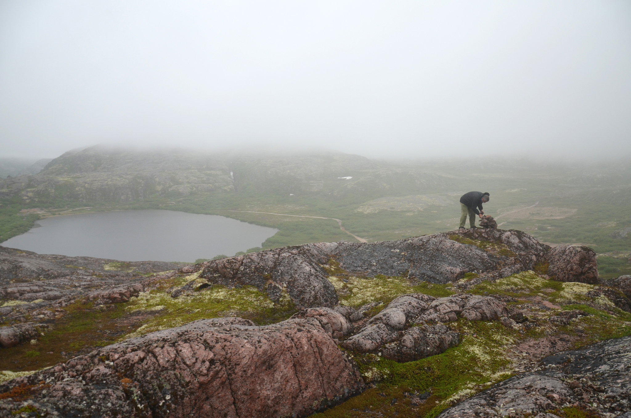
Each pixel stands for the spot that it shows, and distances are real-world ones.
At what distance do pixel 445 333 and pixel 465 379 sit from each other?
293 centimetres

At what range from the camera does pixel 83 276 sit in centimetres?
3781

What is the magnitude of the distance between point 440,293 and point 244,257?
17.6 m

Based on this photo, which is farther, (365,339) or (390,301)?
(390,301)

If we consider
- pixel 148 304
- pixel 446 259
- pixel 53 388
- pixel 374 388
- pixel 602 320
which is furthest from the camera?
pixel 446 259

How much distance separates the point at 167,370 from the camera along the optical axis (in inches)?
412

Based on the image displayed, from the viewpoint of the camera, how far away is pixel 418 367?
13578 millimetres

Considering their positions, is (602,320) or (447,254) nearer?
(602,320)

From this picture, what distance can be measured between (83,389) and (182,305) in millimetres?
13578

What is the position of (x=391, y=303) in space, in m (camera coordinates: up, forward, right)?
(-6.40, 19.34, 5.15)

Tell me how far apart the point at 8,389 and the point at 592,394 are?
1921 centimetres

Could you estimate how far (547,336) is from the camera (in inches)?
613

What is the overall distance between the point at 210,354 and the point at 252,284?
46.2 ft

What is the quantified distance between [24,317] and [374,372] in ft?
76.5

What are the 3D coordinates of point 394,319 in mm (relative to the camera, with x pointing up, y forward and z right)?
(-6313, 16406, 4547)

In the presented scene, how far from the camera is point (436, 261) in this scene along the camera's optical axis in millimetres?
27844

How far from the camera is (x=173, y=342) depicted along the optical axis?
37.3 ft

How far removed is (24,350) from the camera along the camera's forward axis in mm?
15148

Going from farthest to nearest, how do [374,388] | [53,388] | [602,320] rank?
[602,320] > [374,388] > [53,388]

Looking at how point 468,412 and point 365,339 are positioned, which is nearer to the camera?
point 468,412

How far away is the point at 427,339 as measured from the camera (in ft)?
49.2

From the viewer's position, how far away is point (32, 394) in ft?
29.1

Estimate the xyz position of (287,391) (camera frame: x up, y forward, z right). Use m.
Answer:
(-7.41, 11.60, -1.12)
